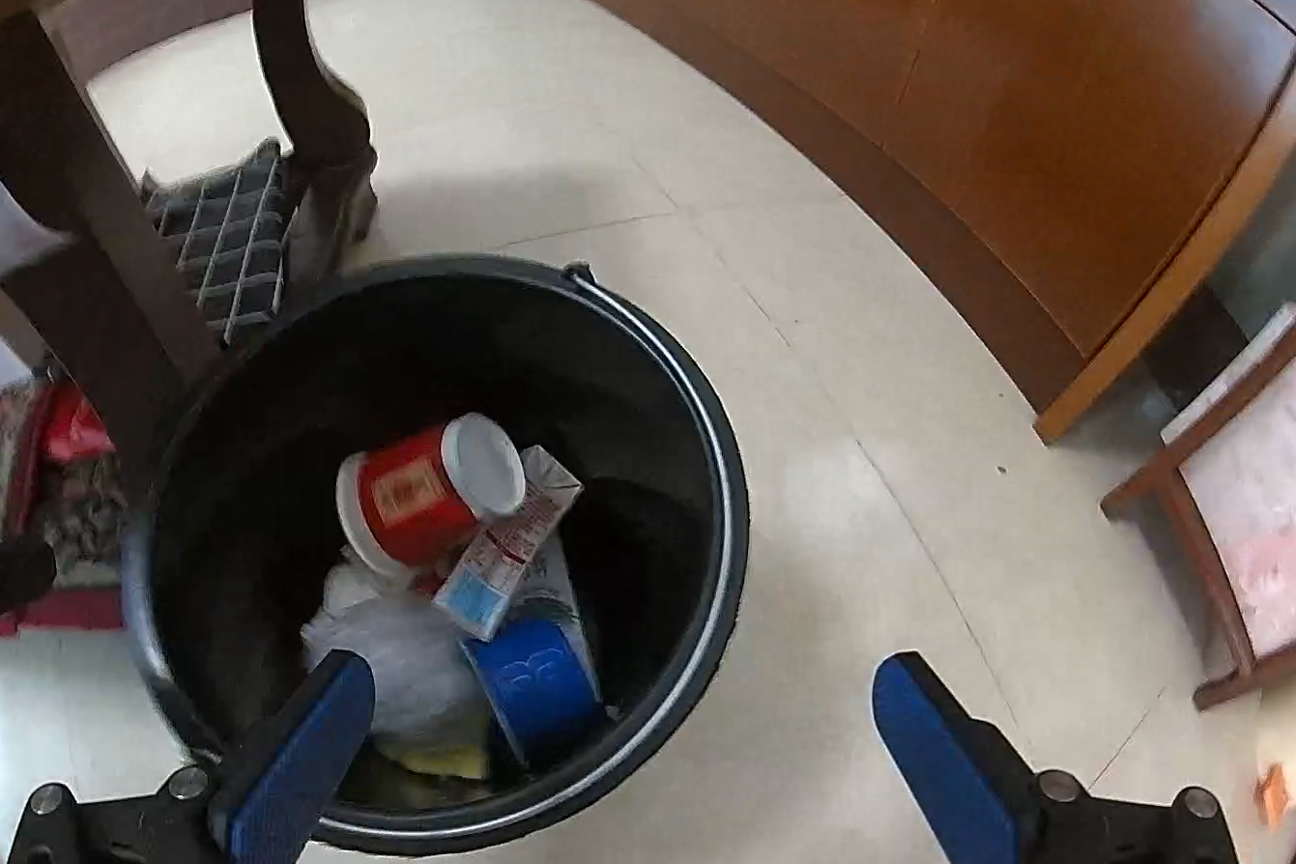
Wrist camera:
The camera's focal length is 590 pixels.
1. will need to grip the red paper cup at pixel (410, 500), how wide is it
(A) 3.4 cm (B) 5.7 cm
(B) 5.7 cm
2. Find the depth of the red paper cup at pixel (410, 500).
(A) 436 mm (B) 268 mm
(B) 268 mm
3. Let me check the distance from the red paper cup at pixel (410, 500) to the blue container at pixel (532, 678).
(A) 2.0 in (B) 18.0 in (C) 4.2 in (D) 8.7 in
(C) 4.2 in
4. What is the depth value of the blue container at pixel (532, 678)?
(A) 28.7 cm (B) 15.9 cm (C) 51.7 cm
(A) 28.7 cm
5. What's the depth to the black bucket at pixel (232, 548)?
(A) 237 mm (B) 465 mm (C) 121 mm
(A) 237 mm
